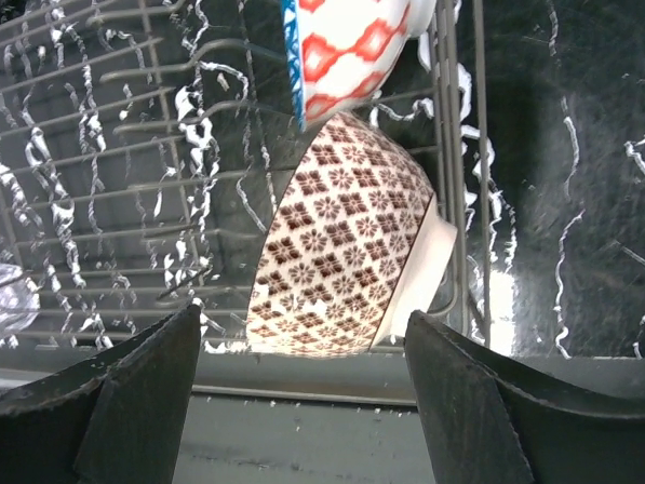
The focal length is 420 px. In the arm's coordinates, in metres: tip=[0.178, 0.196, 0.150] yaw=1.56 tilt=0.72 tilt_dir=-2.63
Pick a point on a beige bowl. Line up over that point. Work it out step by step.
Beige bowl: pixel (349, 243)
Spot straight below the gripper: (304, 314)
Gap right in the picture ≈ 0.015 m
Gap up in the picture ≈ 0.026 m
Picture right, in the arm's axes = (cos(yaw), sin(yaw)) = (cos(1.56), sin(1.56)) = (0.011, 1.000)
Picture up, in the arm's axes = (-sin(yaw), cos(yaw)) = (-1.000, 0.011)
Move = gap right × picture right + gap up × picture up = 0.015 × (0.011, 1.000) + 0.026 × (-1.000, 0.011) = (-0.026, 0.015) m
Target = tip + move = (0.178, 0.196) + (-0.026, 0.015) = (0.152, 0.211) m
Length of the move = √((-0.026)² + 0.015²) = 0.030 m
Lined up before moving (within 0.02 m)? 0.030 ≥ 0.02, so no
